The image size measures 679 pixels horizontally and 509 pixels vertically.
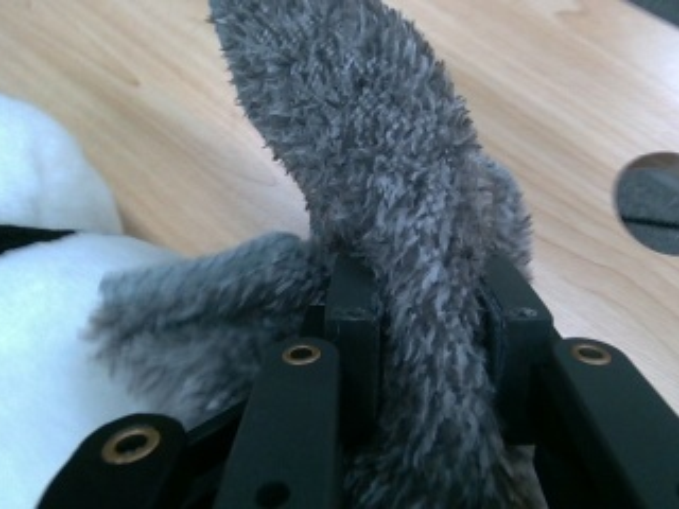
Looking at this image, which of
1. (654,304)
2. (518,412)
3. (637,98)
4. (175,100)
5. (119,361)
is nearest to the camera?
(518,412)

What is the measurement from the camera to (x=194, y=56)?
9.89 inches

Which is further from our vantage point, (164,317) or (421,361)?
(164,317)

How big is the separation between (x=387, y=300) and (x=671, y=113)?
20.5 centimetres

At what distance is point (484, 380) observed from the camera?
75 millimetres

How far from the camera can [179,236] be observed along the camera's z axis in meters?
0.22

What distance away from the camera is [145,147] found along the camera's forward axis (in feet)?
0.79

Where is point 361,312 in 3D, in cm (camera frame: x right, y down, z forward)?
(0.4, 0.9, 7.5)

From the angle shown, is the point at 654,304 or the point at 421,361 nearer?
the point at 421,361

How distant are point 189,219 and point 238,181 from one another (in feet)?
0.10

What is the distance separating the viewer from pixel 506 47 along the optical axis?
225 millimetres

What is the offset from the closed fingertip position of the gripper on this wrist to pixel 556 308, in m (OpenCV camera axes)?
(0.073, 0.017, 0.077)

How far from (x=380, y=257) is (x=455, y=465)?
0.123 ft

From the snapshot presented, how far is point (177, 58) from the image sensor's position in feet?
0.83

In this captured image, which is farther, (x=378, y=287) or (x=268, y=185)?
(x=268, y=185)

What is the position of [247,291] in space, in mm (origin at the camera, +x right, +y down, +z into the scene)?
(-20, 8, 106)

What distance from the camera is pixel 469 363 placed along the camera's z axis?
0.245 ft

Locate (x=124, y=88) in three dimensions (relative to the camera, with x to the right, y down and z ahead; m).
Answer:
(-0.112, -0.087, 0.252)

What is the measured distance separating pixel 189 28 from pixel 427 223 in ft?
0.76

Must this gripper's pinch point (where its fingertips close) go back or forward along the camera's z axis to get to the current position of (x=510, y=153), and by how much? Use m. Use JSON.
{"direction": "forward", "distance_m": 0.099}

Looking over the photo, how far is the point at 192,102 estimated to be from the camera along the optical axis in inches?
9.57

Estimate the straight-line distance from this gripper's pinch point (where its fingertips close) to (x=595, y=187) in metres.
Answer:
0.14

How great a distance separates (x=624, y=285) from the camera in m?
0.19

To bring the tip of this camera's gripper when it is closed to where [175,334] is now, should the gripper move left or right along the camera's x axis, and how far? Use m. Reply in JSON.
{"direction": "left", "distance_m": 0.054}

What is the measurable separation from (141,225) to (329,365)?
187mm

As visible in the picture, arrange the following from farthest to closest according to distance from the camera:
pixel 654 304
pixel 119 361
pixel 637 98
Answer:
1. pixel 637 98
2. pixel 654 304
3. pixel 119 361

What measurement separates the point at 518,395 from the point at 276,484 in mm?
44
